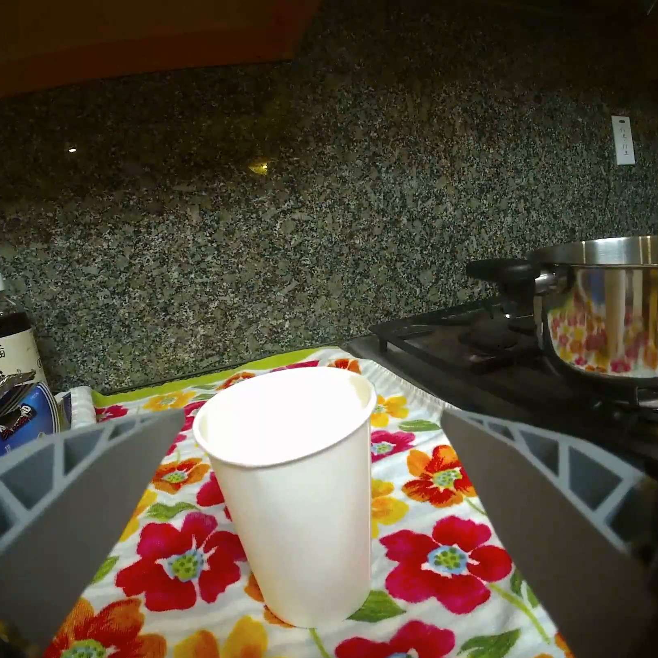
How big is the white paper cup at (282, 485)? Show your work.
Physical size ≈ 12.2 cm
Edges: (278, 615), (286, 369)
Size in the image = sqrt((286 - 278)^2 + (615 - 369)^2) = 246 px
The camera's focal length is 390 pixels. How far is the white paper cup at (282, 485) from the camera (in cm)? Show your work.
Depth = focal length * physical size / size in the image = 390 * 12.2 / 246 = 19.3 cm
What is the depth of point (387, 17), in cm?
61.0
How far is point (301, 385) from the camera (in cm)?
21.3
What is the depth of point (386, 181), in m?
0.652
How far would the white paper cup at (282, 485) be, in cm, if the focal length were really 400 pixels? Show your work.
Depth = focal length * physical size / size in the image = 400 * 12.2 / 246 = 19.8 cm
